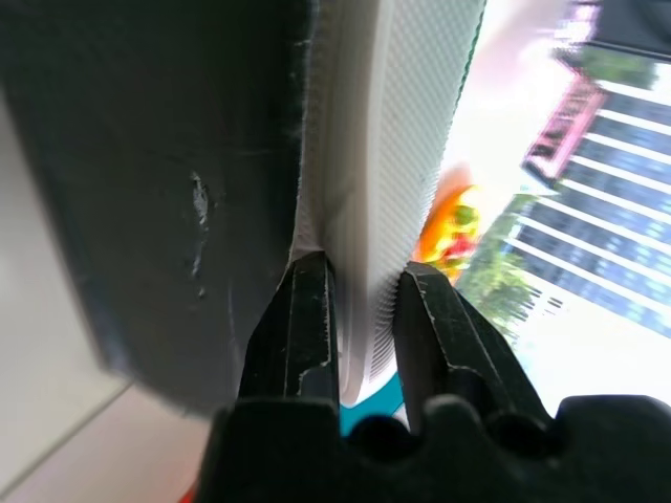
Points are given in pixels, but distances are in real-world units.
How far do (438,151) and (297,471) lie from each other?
64 mm

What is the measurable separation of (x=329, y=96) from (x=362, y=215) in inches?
0.89

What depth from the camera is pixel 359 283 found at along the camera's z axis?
8.7 cm

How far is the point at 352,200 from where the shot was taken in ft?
0.261

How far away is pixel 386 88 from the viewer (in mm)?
70

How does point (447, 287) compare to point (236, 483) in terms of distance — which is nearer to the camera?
point (236, 483)

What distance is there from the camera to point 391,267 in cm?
8.7

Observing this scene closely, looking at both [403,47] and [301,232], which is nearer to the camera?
[403,47]

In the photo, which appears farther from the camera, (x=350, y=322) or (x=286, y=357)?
(x=350, y=322)

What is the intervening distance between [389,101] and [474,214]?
0.390 meters

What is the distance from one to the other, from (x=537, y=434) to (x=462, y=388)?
0.012 m

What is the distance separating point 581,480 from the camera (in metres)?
0.047

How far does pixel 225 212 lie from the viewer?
0.110 metres

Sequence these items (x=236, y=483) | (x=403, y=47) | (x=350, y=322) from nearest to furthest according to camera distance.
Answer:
1. (x=236, y=483)
2. (x=403, y=47)
3. (x=350, y=322)

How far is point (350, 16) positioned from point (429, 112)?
0.022 meters

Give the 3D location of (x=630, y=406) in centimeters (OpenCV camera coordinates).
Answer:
(4.0, 2.1, 5.4)

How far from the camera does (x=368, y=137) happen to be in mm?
74

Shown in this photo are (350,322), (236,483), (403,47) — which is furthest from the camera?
(350,322)

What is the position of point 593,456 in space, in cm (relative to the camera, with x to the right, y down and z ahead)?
(3.2, 2.5, 4.9)

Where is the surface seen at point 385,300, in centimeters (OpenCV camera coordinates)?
(1.2, 1.1, 9.1)

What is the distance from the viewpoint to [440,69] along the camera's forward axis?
0.075m

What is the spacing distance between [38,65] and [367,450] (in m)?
0.106

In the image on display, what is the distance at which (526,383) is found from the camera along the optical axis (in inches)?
2.52
